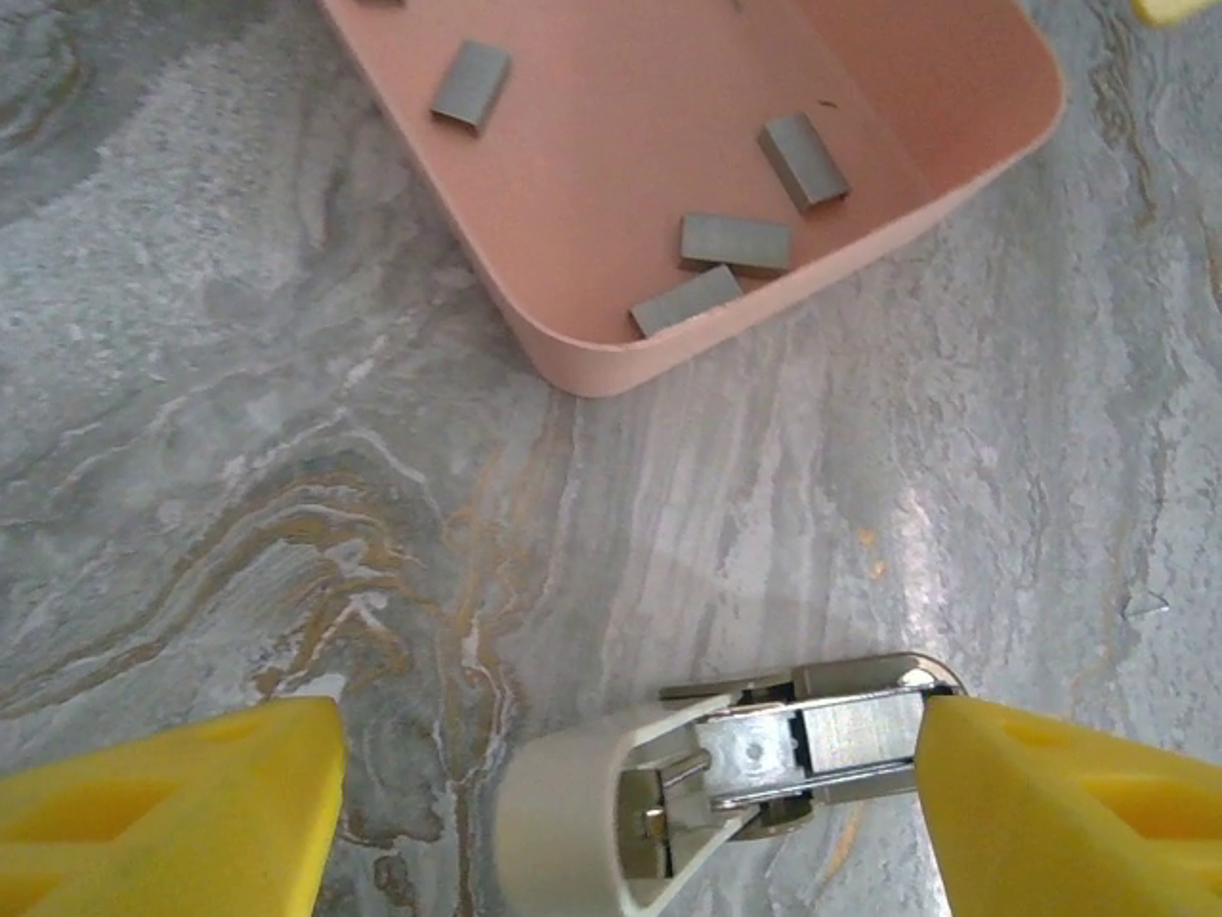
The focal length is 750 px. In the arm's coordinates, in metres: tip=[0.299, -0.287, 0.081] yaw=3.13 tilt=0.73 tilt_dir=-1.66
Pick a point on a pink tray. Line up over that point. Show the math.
Pink tray: pixel (573, 354)
Where the gripper would land: (630, 741)
Offset right in the picture ≈ -0.009 m
Offset up in the picture ≈ 0.063 m
Picture right, in the arm's axes = (cos(yaw), sin(yaw)) = (cos(3.13), sin(3.13)) = (-1.000, 0.012)
Picture up, in the arm's axes = (-sin(yaw), cos(yaw)) = (-0.012, -1.000)
Move = offset right · picture right + offset up · picture up = -0.009 · (-1.000, 0.012) + 0.063 · (-0.012, -1.000) = (0.008, -0.063) m
Target = tip + move = (0.299, -0.287) + (0.008, -0.063) = (0.307, -0.350) m
Distance to move = √(0.008² + (-0.063)²) = 0.064 m
Lined up before moving (within 0.02 m)? 0.064 ≥ 0.02, so no
